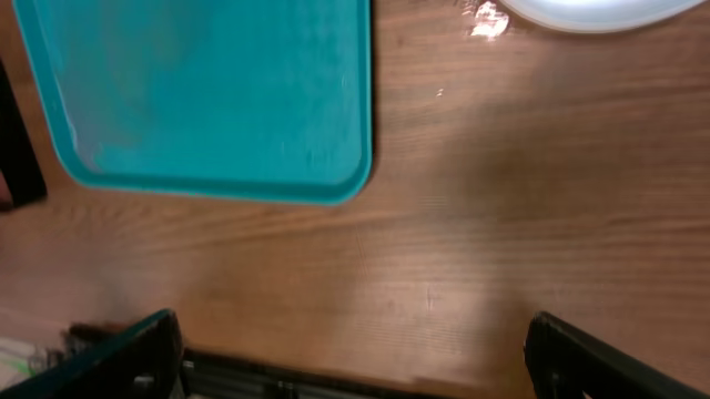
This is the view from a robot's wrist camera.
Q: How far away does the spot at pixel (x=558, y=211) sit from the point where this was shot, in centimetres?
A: Around 28.3 cm
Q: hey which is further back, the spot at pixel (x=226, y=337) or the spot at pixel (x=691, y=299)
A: The spot at pixel (x=226, y=337)
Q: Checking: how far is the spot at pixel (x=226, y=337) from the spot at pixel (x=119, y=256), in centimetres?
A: Around 18.6 cm
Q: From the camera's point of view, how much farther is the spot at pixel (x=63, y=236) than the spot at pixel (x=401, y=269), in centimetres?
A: Around 16.9 cm
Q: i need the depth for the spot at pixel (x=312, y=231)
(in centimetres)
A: Around 36.6 cm
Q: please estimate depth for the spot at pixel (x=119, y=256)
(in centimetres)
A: Around 48.2 cm
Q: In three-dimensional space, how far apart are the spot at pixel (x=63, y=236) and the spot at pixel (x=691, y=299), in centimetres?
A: Around 71.3 cm
